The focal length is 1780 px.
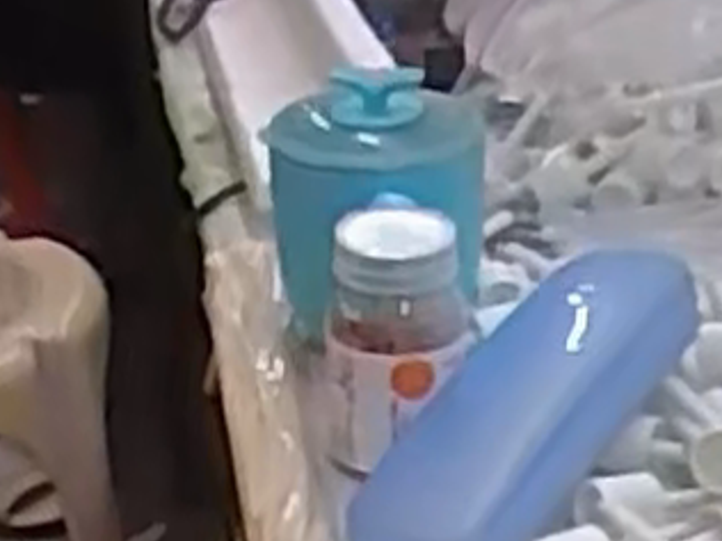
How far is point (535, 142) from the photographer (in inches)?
31.97

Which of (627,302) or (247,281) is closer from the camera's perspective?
(627,302)

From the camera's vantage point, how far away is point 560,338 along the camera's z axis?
58.9 cm

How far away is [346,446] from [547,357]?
0.073 m

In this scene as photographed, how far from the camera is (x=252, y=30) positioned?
1.152 meters

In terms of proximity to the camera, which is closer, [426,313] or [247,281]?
[426,313]

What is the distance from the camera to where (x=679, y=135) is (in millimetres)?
761

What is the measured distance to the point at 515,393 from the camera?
1.891 feet

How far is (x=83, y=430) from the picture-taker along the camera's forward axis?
1554 millimetres

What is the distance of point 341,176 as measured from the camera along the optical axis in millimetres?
655

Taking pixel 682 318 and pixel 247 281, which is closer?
pixel 682 318

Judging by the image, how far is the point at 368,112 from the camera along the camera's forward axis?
67.4 cm

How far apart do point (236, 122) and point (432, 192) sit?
426 mm

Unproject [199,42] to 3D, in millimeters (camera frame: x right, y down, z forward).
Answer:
(-109, -155, 1210)

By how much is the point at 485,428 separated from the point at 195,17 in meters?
0.758

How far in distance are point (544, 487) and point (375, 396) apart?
71 mm

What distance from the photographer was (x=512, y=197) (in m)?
0.790

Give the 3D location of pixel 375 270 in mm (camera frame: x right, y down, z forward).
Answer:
(5, 0, 575)

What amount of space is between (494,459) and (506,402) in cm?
2.8

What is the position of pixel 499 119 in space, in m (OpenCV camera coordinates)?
(0.063, -0.069, 0.823)

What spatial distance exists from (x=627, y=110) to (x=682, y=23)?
0.054 meters
